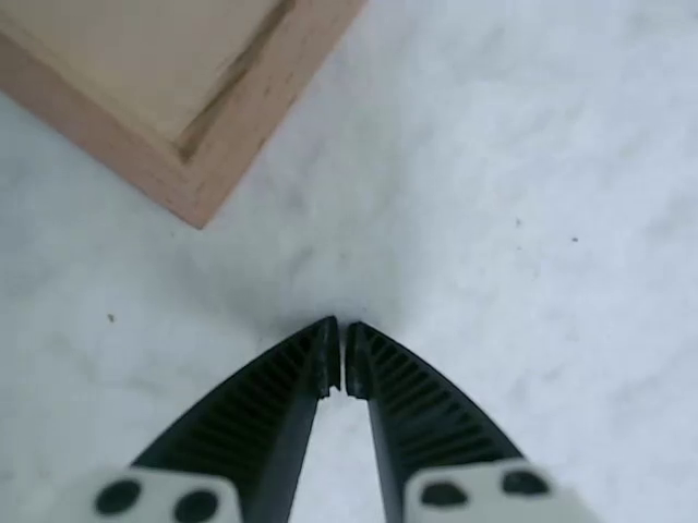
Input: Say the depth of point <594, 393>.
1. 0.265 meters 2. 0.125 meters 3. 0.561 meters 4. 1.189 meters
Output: 2. 0.125 meters
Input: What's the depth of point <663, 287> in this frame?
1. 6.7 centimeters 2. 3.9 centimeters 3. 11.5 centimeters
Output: 3. 11.5 centimeters
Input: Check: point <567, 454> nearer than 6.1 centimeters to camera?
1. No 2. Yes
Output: 1. No
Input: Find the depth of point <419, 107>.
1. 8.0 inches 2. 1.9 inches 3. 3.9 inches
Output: 3. 3.9 inches
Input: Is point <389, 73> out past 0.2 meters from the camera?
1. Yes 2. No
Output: 2. No
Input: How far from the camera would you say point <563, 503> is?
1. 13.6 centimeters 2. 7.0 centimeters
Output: 2. 7.0 centimeters
